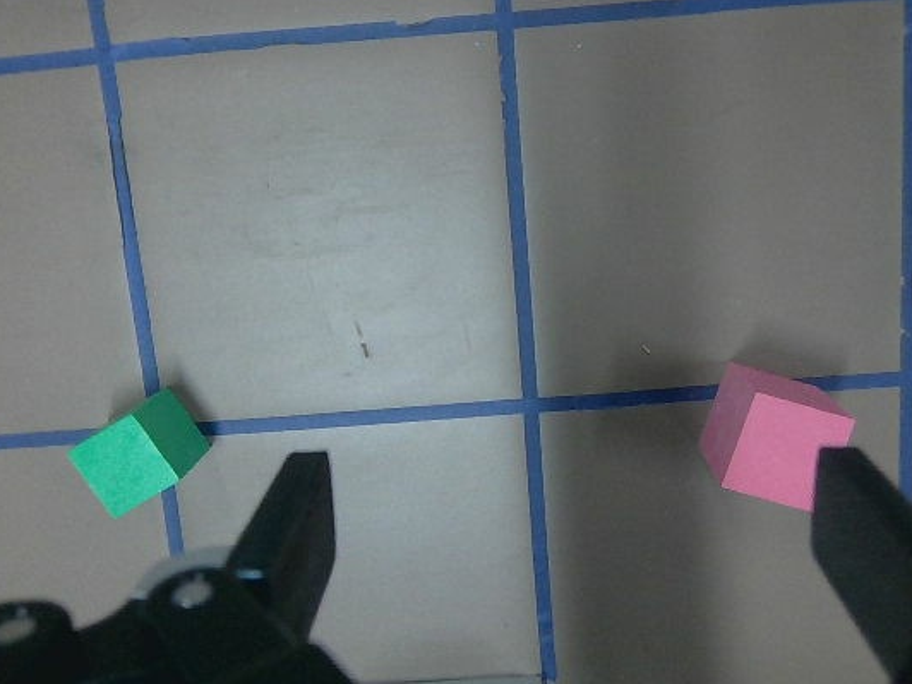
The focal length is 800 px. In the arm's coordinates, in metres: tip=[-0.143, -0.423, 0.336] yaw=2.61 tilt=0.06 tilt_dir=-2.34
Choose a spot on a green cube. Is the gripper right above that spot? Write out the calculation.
Green cube: pixel (138, 453)
Going straight down, the gripper lands at: (538, 253)
Error right in the image ≈ -0.231 m
Error up in the image ≈ -0.106 m
Image right, in the arm's axes = (cos(yaw), sin(yaw)) = (cos(2.61), sin(2.61)) = (-0.862, 0.507)
Image up, in the arm's axes = (-sin(yaw), cos(yaw)) = (-0.507, -0.862)
Move = error right × image right + error up × image up = -0.231 × (-0.862, 0.507) + (-0.106) × (-0.507, -0.862) = (0.253, -0.026) m
New position = tip + move = (-0.143, -0.423) + (0.253, -0.026) = (0.110, -0.449) m
Length of the move = √(0.253² + (-0.026)²) = 0.254 m
Lined up (within 0.02 m)? 0.254 ≥ 0.02, so no
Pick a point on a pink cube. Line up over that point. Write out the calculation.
Pink cube: pixel (775, 436)
Going straight down, the gripper lands at: (538, 253)
Error right in the image ≈ 0.130 m
Error up in the image ≈ -0.097 m
Image right, in the arm's axes = (cos(yaw), sin(yaw)) = (cos(2.61), sin(2.61)) = (-0.862, 0.507)
Image up, in the arm's axes = (-sin(yaw), cos(yaw)) = (-0.507, -0.862)
Move = error right × image right + error up × image up = 0.130 × (-0.862, 0.507) + (-0.097) × (-0.507, -0.862) = (-0.063, 0.150) m
New position = tip + move = (-0.143, -0.423) + (-0.063, 0.150) = (-0.206, -0.273) m
Length of the move = √((-0.063)² + 0.150²) = 0.163 m
Lined up already (within 0.02 m)? 0.163 ≥ 0.02, so no
